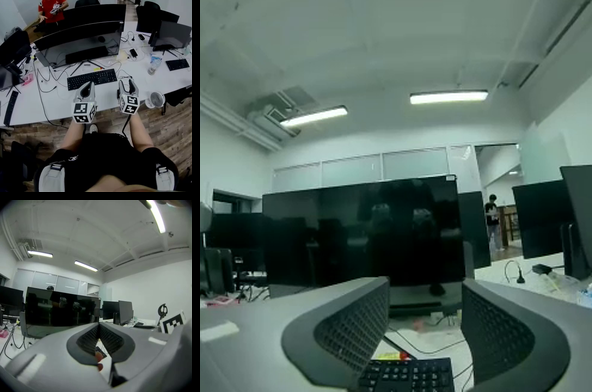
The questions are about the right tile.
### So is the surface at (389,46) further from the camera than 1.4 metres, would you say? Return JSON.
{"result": true}

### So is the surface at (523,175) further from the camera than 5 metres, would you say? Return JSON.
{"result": false}

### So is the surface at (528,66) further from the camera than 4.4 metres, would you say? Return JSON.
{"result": false}

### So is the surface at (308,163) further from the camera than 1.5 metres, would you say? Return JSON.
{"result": true}

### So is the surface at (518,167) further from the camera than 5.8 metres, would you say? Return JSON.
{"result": false}

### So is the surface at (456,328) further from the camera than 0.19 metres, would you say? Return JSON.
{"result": true}

